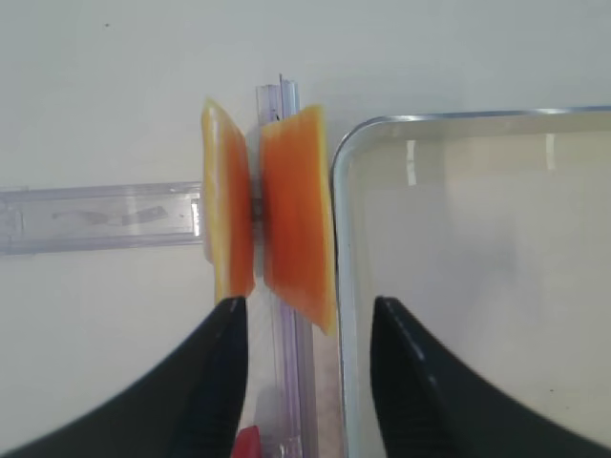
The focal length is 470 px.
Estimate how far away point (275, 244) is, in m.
0.235
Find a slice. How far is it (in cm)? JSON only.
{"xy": [298, 223], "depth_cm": 19.7}
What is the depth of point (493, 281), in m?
0.265
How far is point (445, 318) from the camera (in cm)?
26.7
